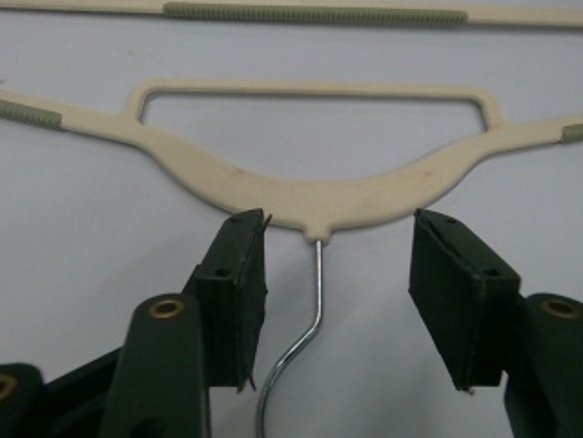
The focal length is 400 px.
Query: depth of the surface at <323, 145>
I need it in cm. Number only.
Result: 15.8
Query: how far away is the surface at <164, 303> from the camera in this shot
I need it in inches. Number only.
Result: 2.8
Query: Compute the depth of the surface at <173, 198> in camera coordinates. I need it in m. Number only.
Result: 0.145
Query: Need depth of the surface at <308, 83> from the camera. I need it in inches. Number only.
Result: 6.8
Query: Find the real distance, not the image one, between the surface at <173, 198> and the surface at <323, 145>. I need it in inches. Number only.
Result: 2.4
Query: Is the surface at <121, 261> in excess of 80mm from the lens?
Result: Yes.
